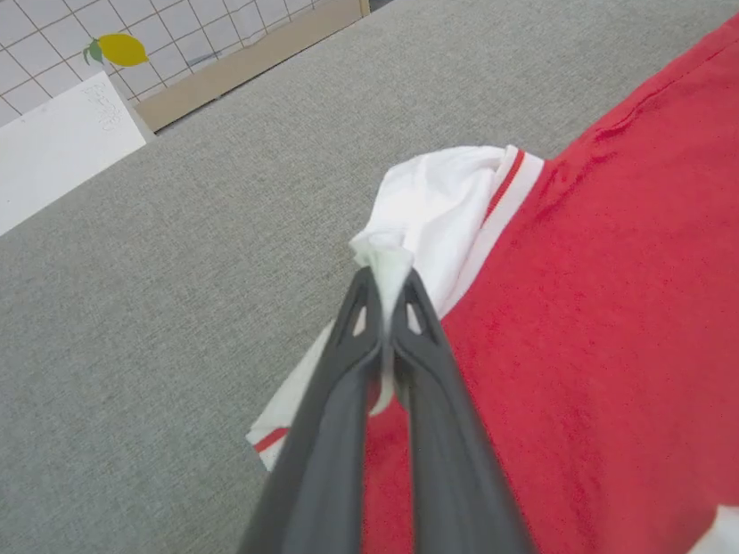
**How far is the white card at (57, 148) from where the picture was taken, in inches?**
22.6 inches

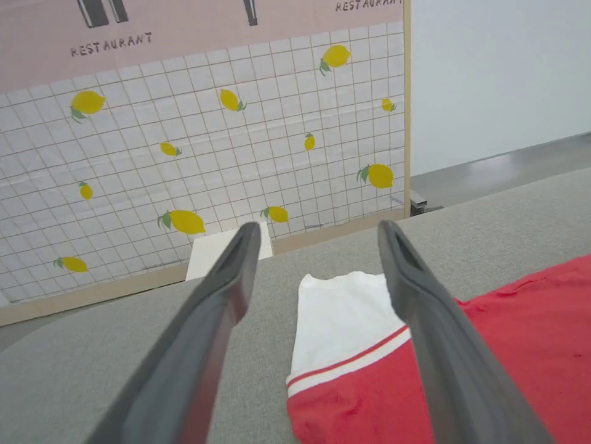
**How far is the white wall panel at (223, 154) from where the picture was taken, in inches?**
31.2 inches

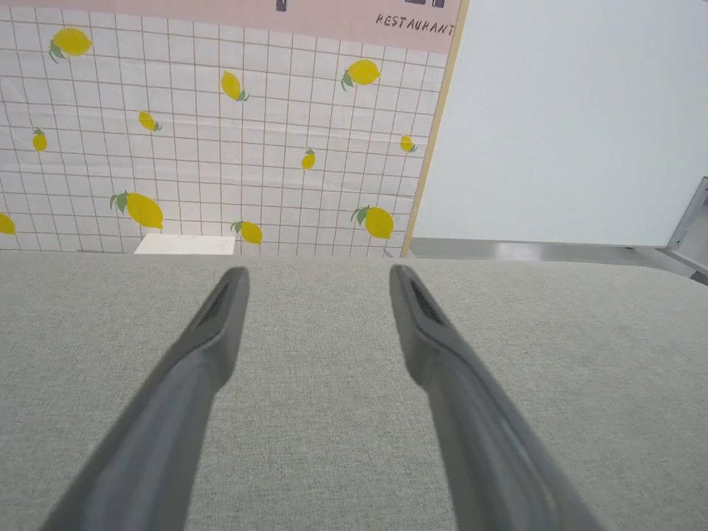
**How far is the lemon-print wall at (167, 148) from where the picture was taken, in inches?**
29.4 inches

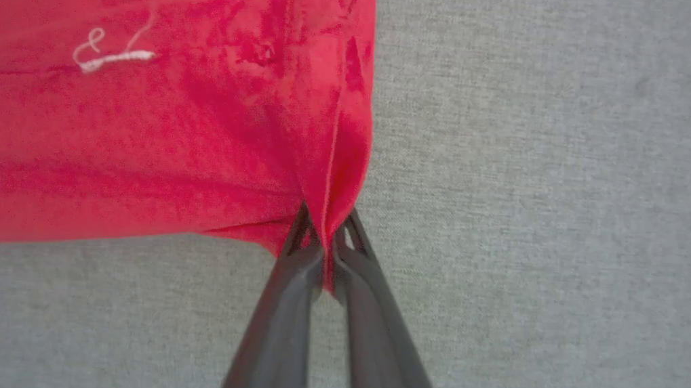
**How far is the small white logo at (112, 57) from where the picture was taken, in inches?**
4.3 inches

